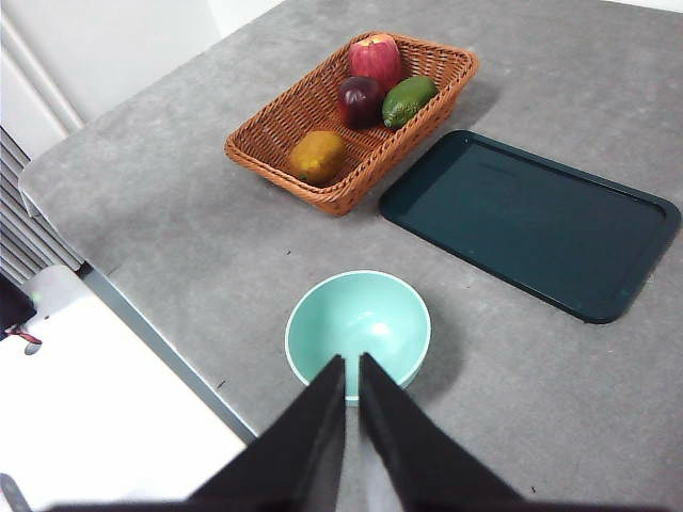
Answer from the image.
does the camera sit more than 0.79 m from the plate located at (528, 219)
Write 1 for yes and 0 for no.

0

Between the red apple located at (374, 56) and pixel (308, 490), what's closest to the camera?

Pixel (308, 490).

How far back from the lens is the dark red-purple fruit located at (362, 98)?

About 0.581 m.

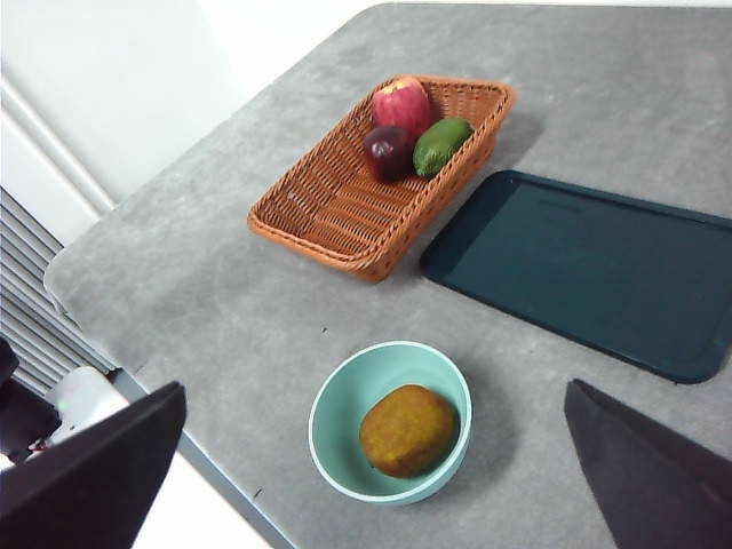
does the camera sit more than 0.2 m from the bowl located at (339, 455)
Write 1 for yes and 0 for no.

1

Between the dark tray located at (594, 268) and the fruit located at (410, 430), what's closest to the camera?

The fruit.

How far back from the lens is pixel (238, 63)?

About 1.466 m.

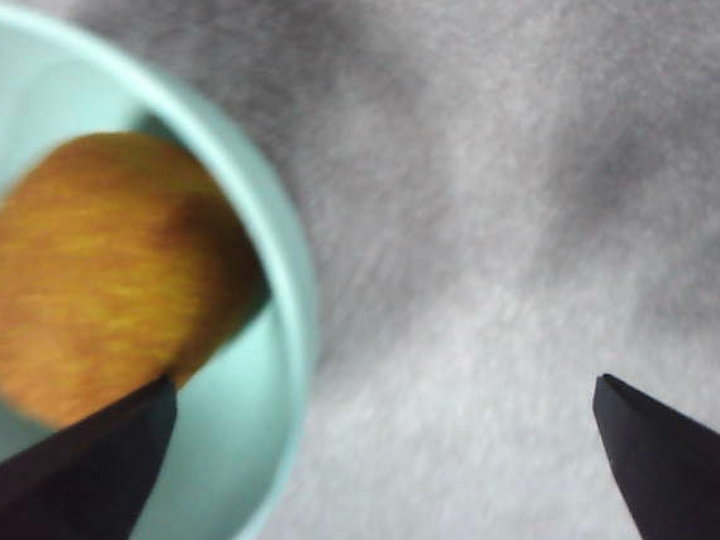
does the camera sit more than 0.06 m from the golden fruit located at (102, 271)
Write 1 for yes and 0 for no.

1

Between the bowl located at (293, 323) and pixel (624, 62), what's closest to the camera?

The bowl located at (293, 323).

How far back from the lens is the bare grey tabletop located at (515, 208)?

About 0.136 m.

